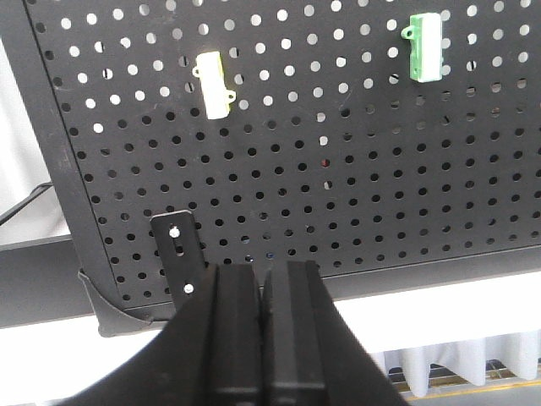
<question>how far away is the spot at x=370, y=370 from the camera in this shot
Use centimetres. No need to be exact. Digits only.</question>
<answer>7</answer>
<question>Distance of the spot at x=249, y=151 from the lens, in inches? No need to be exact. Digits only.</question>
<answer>11</answer>
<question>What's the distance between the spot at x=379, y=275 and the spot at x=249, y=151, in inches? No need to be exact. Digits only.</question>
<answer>5</answer>
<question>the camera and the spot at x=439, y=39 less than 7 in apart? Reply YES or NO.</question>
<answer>NO</answer>
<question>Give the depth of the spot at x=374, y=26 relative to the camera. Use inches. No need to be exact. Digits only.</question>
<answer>10</answer>
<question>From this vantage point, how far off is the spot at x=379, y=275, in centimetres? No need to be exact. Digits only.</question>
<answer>31</answer>
